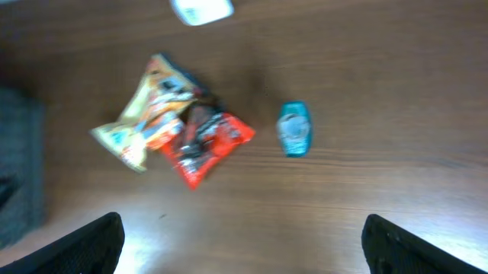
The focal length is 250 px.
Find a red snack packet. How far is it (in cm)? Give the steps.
Position in the image: (216, 132)
Edges: (173, 165), (230, 115)
Apparent span = sqrt((230 - 173)**2 + (165 - 115)**2) = 76 px
Actual span ~ 14.6 cm
Depth = focal length * actual span / apparent span = 250 * 14.6 / 76 = 48.0 cm
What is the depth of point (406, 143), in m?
0.39
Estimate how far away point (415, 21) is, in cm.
39.1
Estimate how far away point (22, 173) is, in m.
0.54
